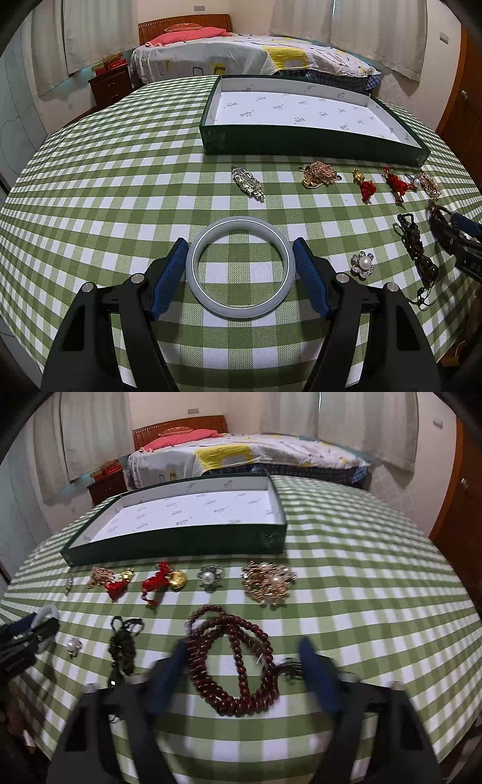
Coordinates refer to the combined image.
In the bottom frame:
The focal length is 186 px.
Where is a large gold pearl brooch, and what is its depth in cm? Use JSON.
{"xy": [268, 582], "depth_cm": 14.8}
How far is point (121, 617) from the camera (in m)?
0.142
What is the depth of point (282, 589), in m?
0.146
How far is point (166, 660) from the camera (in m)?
0.088
